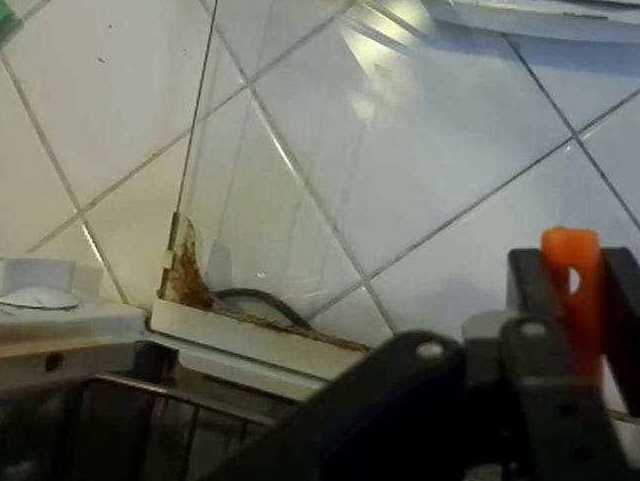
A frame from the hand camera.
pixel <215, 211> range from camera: 14.2 inches.
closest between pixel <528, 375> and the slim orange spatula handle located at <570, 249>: Pixel <528, 375>.
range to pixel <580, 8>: 10.3 inches.
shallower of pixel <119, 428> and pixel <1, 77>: Pixel <119, 428>.
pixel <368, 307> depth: 12.9 inches.
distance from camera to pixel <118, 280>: 15.1 inches.
